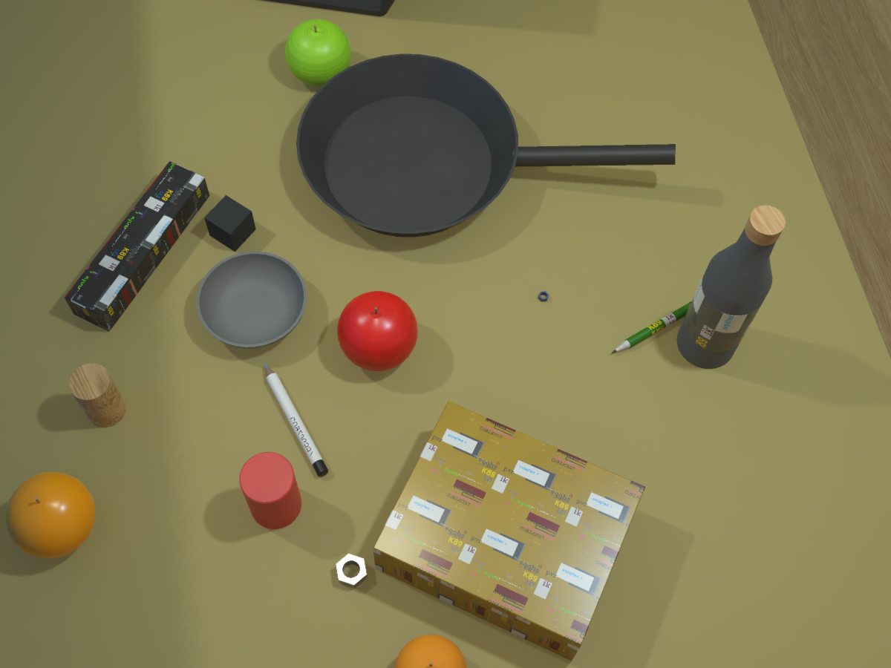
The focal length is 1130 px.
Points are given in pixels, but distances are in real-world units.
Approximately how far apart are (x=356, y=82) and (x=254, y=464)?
0.48 m

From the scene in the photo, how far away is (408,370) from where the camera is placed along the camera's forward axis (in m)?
1.14

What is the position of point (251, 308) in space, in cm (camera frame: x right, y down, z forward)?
(-20.1, -2.6, 116.5)

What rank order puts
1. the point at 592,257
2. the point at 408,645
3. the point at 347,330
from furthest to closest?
1. the point at 592,257
2. the point at 347,330
3. the point at 408,645

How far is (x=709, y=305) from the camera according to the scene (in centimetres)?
105.5

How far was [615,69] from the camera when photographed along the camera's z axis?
4.355 feet

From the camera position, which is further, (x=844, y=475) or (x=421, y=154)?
(x=421, y=154)

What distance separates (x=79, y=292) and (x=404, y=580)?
1.427 feet

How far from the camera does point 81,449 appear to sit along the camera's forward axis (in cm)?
109.4

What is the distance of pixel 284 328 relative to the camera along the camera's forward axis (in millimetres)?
1149

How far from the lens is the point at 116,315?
115.1 cm

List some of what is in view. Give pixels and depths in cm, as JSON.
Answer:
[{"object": "pen", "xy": [653, 328], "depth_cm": 115.9}]

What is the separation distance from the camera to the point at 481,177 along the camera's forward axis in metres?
1.25

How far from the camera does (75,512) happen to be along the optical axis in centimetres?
100.4

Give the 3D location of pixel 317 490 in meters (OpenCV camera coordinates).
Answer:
(-0.123, 0.150, 1.081)

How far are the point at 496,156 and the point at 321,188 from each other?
198 millimetres

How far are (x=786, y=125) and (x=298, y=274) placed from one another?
58.8cm

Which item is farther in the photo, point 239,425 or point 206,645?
point 239,425
